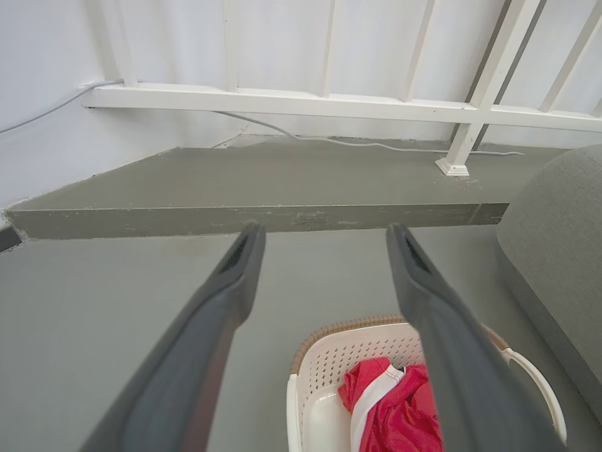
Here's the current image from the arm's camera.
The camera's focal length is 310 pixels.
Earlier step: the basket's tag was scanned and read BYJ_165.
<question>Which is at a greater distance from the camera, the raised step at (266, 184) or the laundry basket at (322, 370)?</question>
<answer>the raised step</answer>
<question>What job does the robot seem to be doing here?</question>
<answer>It seems to be handling laundry, either putting clothing into a basket or taking it out.</answer>
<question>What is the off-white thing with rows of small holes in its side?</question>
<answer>It is a plastic basket, like one used for laundry.</answer>
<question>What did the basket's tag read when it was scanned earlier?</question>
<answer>BYJ_165</answer>
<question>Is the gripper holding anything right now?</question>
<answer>No, nothing</answer>
